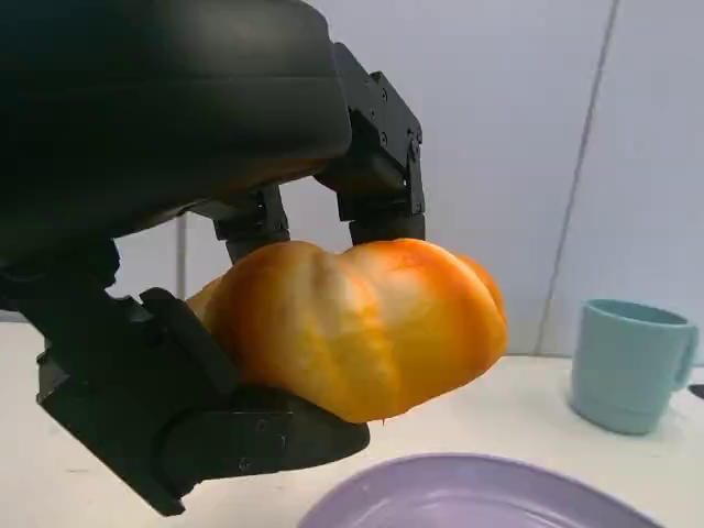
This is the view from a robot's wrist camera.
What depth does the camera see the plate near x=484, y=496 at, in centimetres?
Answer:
approximately 23.8 cm
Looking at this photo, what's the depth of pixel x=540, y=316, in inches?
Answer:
approximately 18.9 in
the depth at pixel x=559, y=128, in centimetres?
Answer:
approximately 42.3 cm
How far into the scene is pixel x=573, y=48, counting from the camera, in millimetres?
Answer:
approximately 403 mm
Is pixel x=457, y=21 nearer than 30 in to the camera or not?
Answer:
yes
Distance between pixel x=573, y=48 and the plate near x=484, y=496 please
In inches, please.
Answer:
approximately 15.5 in
